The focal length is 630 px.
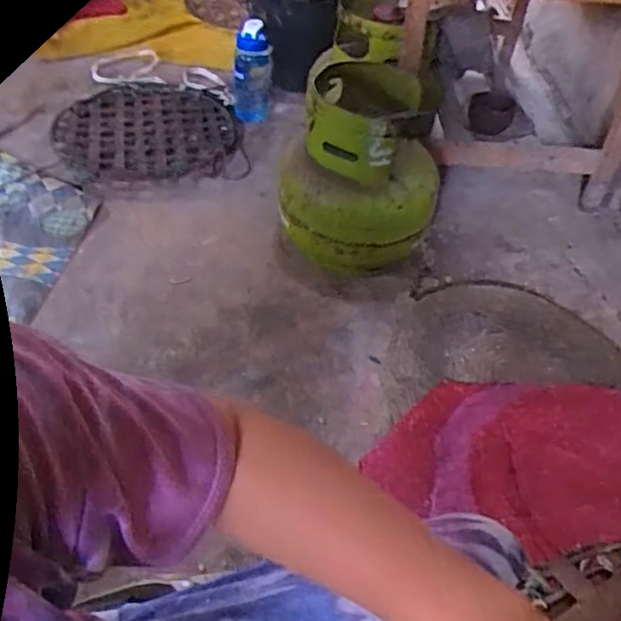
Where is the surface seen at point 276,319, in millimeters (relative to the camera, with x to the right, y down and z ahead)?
(-50, 13, 944)

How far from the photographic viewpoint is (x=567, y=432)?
0.890 meters

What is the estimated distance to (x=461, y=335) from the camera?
39.61 inches

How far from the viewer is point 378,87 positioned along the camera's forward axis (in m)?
0.990

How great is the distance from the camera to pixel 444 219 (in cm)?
127.8

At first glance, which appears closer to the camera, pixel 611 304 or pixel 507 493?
pixel 507 493

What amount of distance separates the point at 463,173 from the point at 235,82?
48.7 cm

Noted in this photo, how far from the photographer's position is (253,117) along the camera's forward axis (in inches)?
51.16

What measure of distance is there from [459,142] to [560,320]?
0.374 m

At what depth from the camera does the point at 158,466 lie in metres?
0.324

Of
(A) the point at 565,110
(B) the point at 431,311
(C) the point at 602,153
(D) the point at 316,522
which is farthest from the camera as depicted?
(A) the point at 565,110

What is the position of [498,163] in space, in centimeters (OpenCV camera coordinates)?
(36.1, -28.1, 121.4)

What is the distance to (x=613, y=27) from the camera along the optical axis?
5.075 ft

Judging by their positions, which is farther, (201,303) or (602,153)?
(602,153)

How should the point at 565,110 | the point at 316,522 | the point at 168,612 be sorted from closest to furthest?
the point at 316,522 → the point at 168,612 → the point at 565,110

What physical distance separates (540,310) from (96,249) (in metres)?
0.738

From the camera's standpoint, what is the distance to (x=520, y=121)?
48.12 inches

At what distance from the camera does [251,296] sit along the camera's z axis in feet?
3.109

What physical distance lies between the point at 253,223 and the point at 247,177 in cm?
16.6

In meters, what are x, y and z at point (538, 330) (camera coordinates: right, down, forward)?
(0.374, 0.033, 1.037)

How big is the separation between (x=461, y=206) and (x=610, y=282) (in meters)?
0.312

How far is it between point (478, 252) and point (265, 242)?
1.341 ft

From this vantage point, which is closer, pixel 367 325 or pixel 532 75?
pixel 367 325
